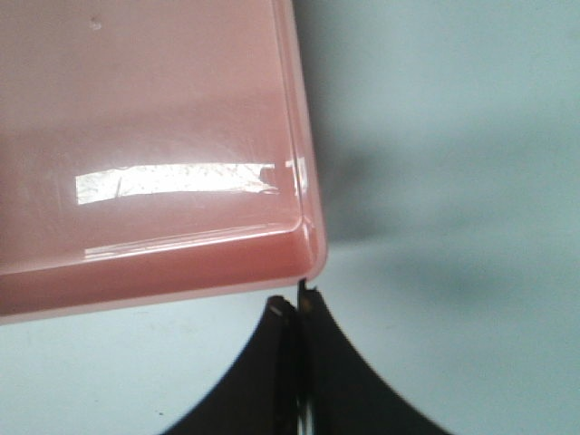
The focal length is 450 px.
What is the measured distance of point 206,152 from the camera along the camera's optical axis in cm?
22.9

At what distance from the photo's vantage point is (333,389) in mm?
73

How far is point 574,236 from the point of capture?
0.715 feet

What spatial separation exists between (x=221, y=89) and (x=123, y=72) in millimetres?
51

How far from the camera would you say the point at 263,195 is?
228 millimetres

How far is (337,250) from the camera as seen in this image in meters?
0.22

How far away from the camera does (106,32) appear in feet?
0.74

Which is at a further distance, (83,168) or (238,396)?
(83,168)

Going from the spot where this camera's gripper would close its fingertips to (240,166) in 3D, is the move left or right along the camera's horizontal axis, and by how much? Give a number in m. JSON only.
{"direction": "left", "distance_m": 0.027}

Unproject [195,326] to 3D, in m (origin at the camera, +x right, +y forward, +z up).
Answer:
(-0.047, 0.231, -0.062)

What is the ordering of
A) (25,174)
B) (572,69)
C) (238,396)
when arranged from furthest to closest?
1. (25,174)
2. (572,69)
3. (238,396)

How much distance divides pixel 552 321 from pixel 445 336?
5.2cm

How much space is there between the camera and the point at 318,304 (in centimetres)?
10.5

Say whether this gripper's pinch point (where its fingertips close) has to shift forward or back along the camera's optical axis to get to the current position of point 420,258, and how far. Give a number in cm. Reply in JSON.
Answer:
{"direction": "forward", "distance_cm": 10.5}

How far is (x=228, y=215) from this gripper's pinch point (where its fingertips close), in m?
0.12

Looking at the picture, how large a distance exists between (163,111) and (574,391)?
9.78 inches

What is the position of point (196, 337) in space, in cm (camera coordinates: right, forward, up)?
(-4.7, 23.2, -6.8)

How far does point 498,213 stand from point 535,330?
60 millimetres

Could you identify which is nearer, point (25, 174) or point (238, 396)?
point (238, 396)

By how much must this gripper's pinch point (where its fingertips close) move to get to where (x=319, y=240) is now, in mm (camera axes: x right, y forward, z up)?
(13, 104, 15)

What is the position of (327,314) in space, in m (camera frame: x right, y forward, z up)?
(0.009, 0.100, -0.024)

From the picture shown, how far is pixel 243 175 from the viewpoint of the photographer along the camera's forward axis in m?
0.23

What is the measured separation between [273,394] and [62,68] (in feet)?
0.71

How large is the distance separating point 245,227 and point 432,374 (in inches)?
4.71

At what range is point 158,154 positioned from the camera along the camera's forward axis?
0.759 feet

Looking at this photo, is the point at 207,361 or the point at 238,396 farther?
the point at 207,361

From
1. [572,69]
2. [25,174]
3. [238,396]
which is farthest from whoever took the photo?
[25,174]
